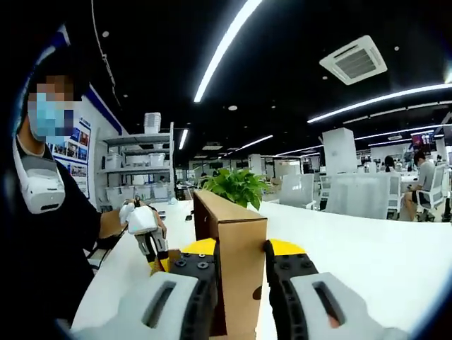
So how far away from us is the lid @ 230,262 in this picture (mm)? 100 mm
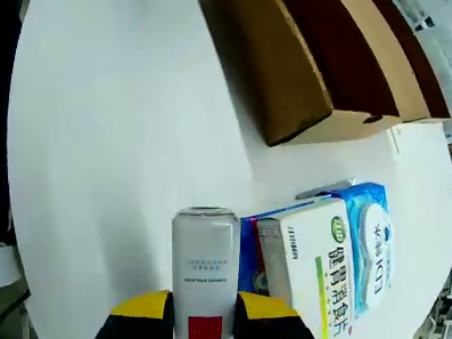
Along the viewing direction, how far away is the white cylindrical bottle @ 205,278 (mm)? 94 mm
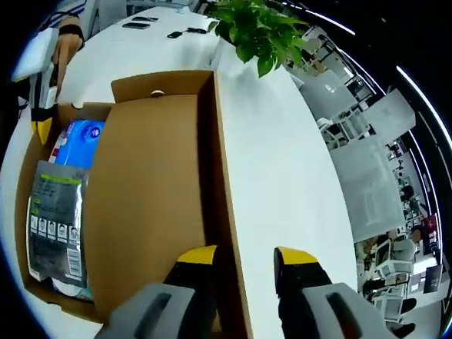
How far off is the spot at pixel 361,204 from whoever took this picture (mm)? 514 mm
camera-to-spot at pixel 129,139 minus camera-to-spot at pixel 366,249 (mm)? -1554 mm
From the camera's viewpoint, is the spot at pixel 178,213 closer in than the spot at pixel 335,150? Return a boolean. True
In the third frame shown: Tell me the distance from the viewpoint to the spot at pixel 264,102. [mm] 550 mm
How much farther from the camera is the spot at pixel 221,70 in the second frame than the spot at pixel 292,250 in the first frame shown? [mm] 167 mm
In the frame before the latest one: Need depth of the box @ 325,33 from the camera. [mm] 308 mm
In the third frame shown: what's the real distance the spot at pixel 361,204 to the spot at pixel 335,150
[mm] 295 mm
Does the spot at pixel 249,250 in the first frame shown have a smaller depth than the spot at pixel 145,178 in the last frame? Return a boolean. True
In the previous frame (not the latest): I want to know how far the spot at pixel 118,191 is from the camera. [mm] 182 mm
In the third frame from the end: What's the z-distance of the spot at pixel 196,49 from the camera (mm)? 1440 mm
